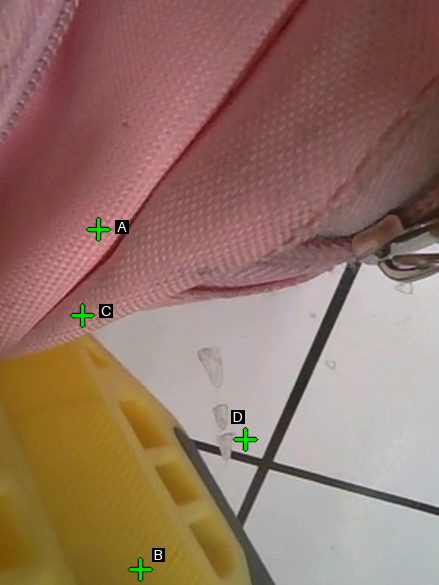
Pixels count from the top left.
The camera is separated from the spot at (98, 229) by 7.7 cm.
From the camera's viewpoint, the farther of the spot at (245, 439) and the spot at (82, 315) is the spot at (245, 439).
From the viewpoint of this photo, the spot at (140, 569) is 8.4 cm away.
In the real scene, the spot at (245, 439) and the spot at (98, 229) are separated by 15.1 cm, point to point.
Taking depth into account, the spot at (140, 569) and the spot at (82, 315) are 3.5 cm apart.
